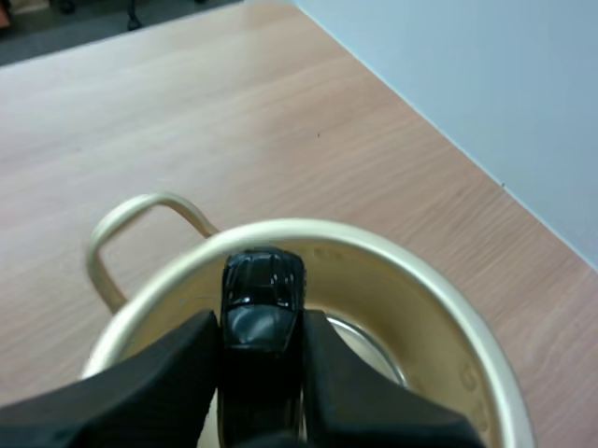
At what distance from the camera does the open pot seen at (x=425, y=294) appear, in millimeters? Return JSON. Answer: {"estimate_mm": 152}
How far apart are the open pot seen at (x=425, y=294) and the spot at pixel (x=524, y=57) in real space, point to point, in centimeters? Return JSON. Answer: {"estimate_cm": 17.0}
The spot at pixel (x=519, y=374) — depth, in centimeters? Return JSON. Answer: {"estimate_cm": 20.4}
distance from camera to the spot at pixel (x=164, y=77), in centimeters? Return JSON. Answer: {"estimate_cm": 34.0}
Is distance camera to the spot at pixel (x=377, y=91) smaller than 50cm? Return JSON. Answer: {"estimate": true}
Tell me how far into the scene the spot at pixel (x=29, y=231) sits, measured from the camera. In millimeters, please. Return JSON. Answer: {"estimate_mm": 246}
